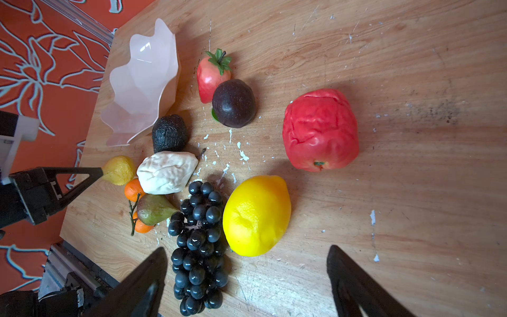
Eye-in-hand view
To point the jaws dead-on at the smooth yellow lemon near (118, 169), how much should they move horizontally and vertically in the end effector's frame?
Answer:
It's 25.4 cm left and 9.1 cm down.
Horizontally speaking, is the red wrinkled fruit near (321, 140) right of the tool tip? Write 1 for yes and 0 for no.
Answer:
1
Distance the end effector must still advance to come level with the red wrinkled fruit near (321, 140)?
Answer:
Something like 7.1 cm.
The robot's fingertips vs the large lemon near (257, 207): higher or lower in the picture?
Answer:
The robot's fingertips are lower in the picture.
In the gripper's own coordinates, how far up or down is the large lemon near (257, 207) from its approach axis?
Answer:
Shift 3.2 cm down.
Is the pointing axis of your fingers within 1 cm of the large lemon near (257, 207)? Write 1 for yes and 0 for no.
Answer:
0
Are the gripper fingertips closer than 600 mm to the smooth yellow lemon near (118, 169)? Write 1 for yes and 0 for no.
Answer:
1
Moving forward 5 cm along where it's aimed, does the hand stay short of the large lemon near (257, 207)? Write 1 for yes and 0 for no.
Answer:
1
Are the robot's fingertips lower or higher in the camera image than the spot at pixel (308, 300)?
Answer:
In the camera image, the robot's fingertips appear higher than the spot at pixel (308, 300).
